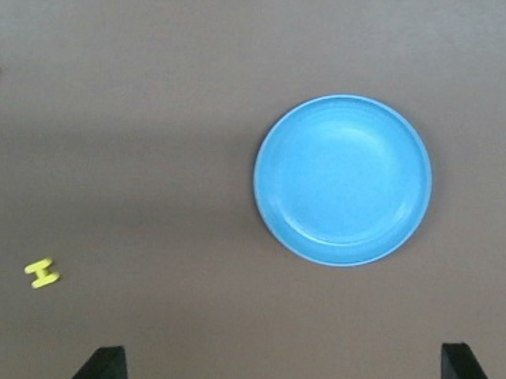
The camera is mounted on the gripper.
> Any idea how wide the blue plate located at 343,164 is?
about 19.8cm
